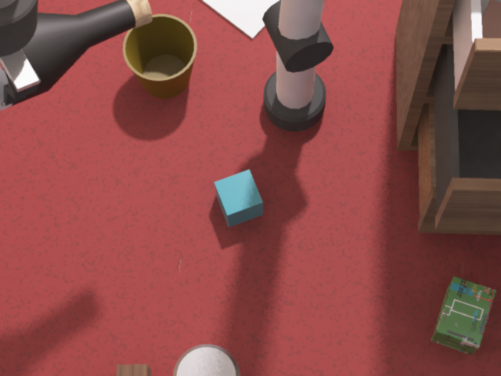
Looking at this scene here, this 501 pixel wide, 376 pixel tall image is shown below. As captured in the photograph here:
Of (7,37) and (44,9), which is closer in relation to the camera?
(7,37)

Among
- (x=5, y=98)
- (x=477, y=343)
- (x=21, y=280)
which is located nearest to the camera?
(x=5, y=98)

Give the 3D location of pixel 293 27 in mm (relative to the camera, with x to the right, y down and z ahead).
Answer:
(43, -158, 1114)

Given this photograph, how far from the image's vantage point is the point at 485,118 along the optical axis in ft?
3.798

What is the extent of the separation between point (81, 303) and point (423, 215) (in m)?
0.389

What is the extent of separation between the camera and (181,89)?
52.14 inches

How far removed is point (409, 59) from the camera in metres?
1.202

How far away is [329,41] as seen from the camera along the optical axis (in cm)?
114.4

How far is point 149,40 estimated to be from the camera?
132.1 centimetres

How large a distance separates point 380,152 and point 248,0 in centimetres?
25.2

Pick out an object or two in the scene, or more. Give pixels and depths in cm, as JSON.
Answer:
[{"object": "cup", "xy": [161, 55], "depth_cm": 135.1}, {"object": "box", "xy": [463, 316], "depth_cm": 119.2}]

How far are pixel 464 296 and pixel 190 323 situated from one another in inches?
11.77

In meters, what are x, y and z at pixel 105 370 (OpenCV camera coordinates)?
(-0.158, 0.198, 1.225)

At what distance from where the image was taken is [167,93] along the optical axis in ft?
4.316

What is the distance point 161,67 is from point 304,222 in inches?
10.08

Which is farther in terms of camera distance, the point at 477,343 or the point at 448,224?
the point at 477,343

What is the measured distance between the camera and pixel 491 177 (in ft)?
3.725

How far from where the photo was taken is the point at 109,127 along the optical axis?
1.324 metres
